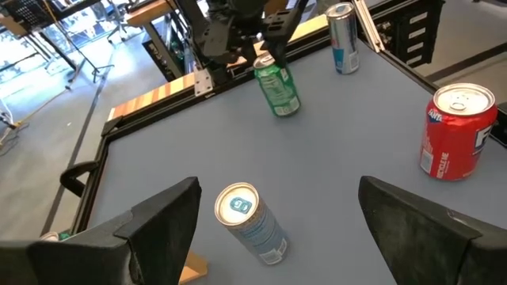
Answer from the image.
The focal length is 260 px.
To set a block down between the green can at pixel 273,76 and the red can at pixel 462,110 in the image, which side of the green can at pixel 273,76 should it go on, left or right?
Right

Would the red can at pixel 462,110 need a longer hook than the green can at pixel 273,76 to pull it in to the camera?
No

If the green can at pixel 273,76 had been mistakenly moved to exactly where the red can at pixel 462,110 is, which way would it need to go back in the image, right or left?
Left

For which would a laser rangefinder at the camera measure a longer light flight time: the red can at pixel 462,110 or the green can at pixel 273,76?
The green can

